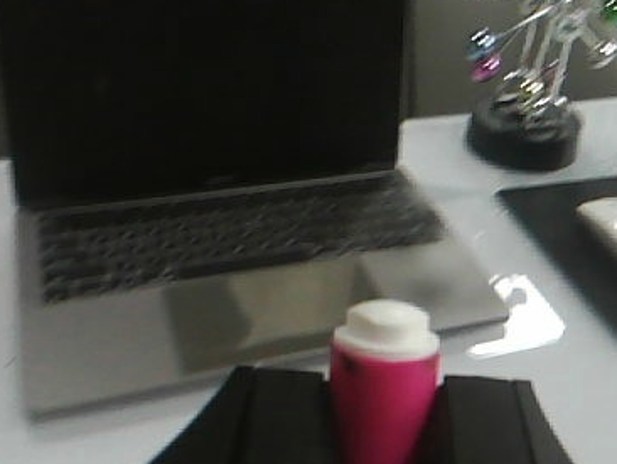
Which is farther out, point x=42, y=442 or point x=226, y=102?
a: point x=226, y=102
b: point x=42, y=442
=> a
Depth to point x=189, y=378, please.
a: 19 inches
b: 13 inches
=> a
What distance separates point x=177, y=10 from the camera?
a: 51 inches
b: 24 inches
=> b
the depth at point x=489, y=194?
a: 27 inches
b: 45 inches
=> a
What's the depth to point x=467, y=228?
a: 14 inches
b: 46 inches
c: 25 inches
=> c
